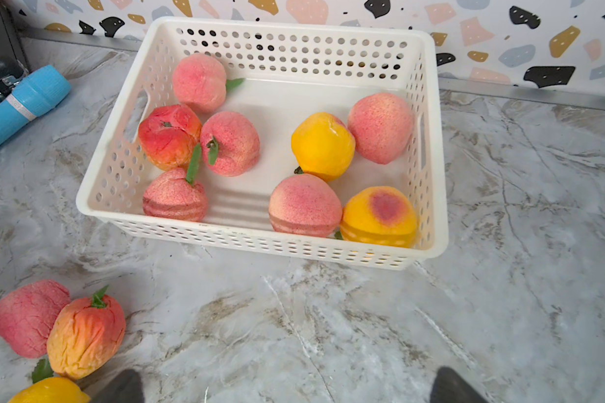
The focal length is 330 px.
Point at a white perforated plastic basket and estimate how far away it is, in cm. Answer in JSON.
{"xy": [309, 68], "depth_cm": 43.9}
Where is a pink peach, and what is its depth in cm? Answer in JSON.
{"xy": [198, 72], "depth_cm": 38.6}
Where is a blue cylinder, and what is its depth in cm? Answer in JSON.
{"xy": [44, 86], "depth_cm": 43.3}
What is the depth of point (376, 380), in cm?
30.9
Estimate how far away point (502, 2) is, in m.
0.380
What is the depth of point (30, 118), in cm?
43.8
